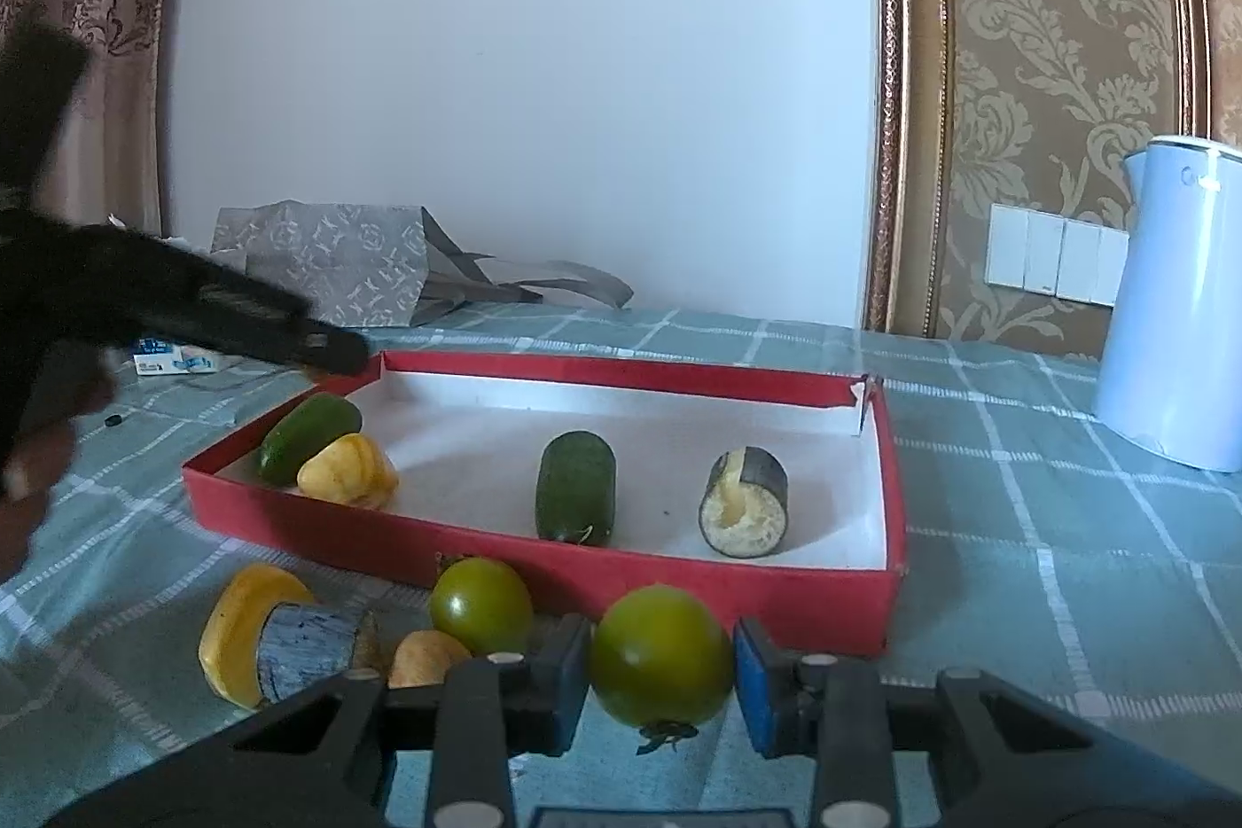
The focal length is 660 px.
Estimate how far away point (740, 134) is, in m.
0.73
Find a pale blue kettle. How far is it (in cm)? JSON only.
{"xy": [1214, 306], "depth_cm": 33.1}
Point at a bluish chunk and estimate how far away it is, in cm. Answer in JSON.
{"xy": [309, 647], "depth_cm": 16.7}
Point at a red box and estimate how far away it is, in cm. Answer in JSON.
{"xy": [540, 550], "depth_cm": 21.7}
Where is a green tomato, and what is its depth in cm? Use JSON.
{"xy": [663, 647], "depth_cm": 11.8}
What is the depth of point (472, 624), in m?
0.20
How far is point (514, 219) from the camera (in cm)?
84.1
